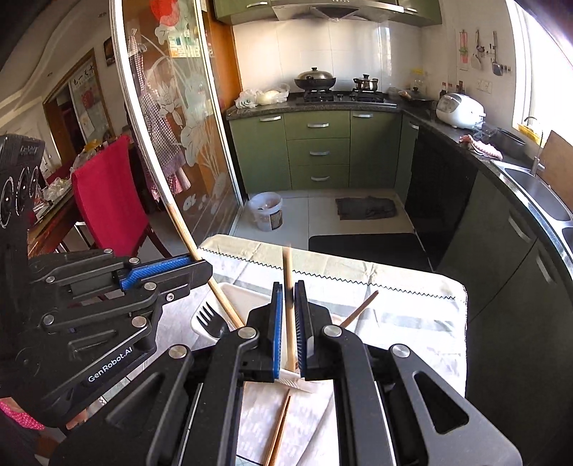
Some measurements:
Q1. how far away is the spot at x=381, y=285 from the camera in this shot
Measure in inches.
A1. 14.6 in

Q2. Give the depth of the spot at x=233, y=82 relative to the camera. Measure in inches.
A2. 60.0 in

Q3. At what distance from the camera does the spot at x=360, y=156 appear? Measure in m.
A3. 1.533 m

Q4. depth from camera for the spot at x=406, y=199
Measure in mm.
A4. 1443 mm

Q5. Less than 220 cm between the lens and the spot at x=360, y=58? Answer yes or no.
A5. yes

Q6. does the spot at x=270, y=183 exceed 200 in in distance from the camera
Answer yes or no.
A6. no

